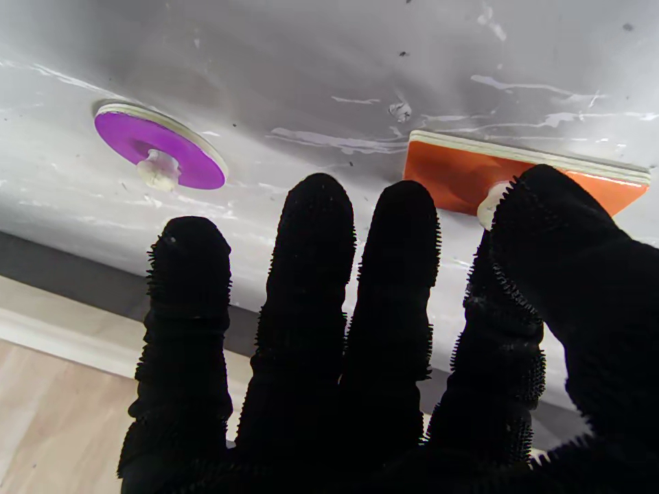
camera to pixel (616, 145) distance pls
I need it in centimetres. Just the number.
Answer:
7
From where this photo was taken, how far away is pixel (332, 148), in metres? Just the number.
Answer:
0.10
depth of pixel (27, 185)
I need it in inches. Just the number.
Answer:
9
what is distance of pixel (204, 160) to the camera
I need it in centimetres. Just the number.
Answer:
13
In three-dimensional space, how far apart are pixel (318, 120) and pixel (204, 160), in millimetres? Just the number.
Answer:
50
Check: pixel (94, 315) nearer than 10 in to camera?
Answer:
No
